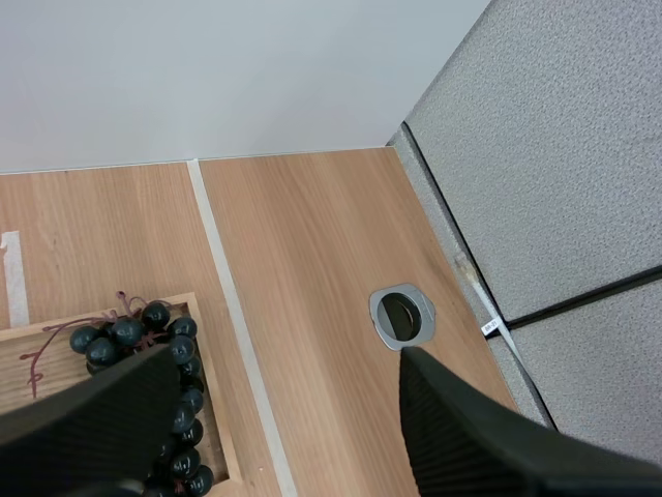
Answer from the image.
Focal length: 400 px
[INFO] the surface at (628, 97) depth (from camera): 30.2 cm
[INFO] the surface at (240, 105) distance from viewpoint: 38.4 cm
[INFO] the surface at (246, 401) depth (from camera): 35.0 cm
